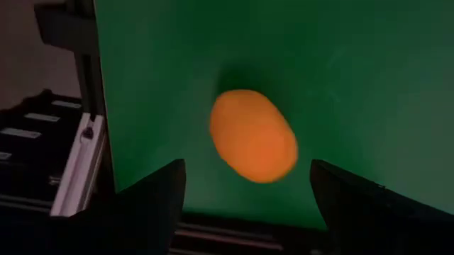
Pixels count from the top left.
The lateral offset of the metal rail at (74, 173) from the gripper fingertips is fifteen centimetres left.
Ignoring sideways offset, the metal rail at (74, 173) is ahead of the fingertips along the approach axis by nine centimetres.
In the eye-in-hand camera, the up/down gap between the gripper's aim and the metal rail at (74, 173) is six centimetres down.
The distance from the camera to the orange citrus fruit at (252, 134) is fifteen centimetres.
